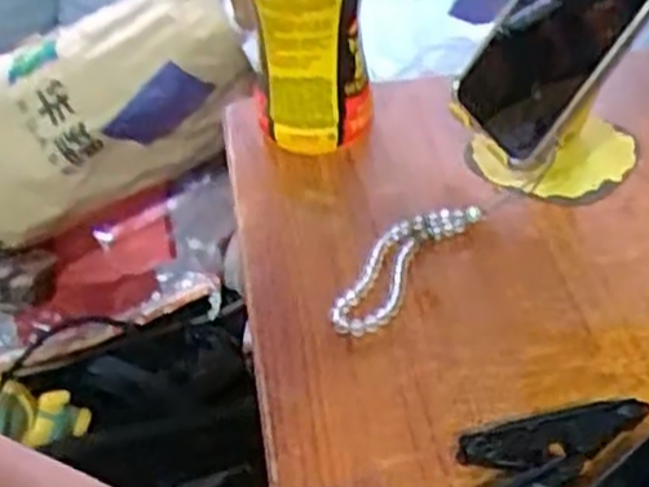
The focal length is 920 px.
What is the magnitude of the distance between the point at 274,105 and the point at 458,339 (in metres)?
0.19

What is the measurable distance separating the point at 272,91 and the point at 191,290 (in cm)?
30.4

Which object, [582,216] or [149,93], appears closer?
[582,216]

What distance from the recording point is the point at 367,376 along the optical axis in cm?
41.2

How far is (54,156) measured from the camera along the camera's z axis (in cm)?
81.1

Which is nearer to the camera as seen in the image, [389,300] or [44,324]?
[389,300]

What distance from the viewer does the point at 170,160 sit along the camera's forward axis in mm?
850

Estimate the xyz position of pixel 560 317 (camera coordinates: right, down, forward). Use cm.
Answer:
(11.3, 3.5, 43.2)

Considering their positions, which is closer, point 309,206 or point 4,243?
point 309,206

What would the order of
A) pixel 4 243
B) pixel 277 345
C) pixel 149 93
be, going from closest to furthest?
pixel 277 345 → pixel 149 93 → pixel 4 243

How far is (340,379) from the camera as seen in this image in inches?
16.23

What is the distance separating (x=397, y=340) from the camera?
0.43m

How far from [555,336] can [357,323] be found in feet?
0.31

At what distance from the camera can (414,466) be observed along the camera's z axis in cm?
37.4

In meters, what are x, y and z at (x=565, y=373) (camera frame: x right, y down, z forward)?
(0.109, 0.059, 0.405)

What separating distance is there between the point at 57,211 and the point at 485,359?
522 millimetres

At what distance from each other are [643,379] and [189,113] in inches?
20.16

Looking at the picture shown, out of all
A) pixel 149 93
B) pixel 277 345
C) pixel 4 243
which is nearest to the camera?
pixel 277 345

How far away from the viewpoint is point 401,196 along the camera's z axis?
52.2 centimetres

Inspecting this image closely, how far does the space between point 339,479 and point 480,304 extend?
0.12m

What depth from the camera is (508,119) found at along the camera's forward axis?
0.62 metres

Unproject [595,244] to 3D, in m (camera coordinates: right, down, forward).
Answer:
(0.142, 0.001, 0.469)

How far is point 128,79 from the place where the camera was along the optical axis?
76.6 cm
